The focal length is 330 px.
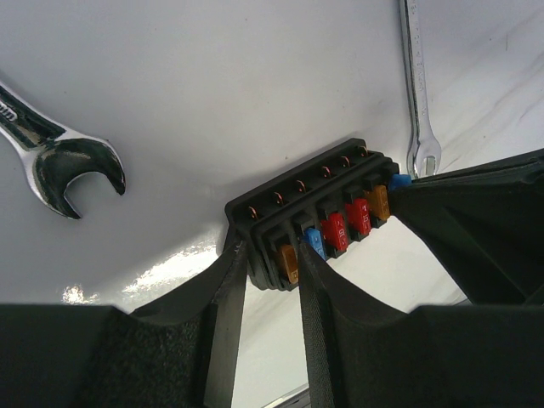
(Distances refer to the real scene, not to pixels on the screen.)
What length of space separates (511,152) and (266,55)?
0.961ft

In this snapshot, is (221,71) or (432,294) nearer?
(221,71)

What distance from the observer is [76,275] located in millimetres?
135

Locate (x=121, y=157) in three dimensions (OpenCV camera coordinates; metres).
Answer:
(-0.061, -0.019, 0.134)

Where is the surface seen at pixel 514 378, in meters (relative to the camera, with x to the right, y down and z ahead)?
(0.024, 0.017, 0.032)

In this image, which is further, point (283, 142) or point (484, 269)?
point (283, 142)

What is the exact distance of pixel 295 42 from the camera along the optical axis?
0.166m

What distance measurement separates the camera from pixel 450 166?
27.1 centimetres

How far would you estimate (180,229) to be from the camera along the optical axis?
0.155 metres

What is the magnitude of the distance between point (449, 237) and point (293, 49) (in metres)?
0.118

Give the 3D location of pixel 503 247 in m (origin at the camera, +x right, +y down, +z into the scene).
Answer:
(0.093, 0.017, 0.132)

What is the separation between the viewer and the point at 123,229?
141 mm

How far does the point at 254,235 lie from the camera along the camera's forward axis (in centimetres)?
15.1

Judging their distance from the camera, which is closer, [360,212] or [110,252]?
[110,252]

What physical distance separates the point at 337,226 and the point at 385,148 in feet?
0.294

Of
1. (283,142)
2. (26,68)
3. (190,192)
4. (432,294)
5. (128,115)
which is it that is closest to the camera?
(26,68)

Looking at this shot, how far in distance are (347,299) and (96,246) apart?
0.105 metres

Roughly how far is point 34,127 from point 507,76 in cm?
34.6

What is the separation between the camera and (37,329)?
36 mm

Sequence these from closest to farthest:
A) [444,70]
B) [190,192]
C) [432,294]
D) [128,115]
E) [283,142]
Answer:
[128,115] < [190,192] < [283,142] < [444,70] < [432,294]

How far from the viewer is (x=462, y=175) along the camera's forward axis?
149 millimetres

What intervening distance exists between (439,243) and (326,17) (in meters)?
0.129

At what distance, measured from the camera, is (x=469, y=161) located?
0.938 feet
